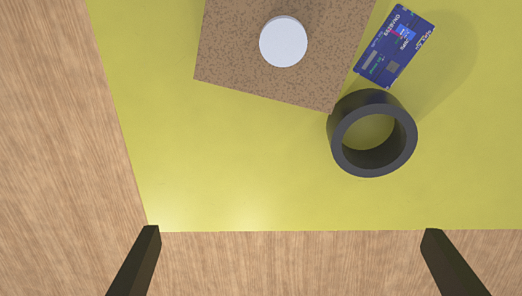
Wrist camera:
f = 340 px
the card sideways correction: Right 14.1 cm.
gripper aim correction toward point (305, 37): Right 3.1 cm, up 0.6 cm.
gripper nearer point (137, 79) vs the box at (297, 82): The box.
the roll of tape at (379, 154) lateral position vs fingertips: Right 14.2 cm.
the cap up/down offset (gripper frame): Up 0.2 cm.
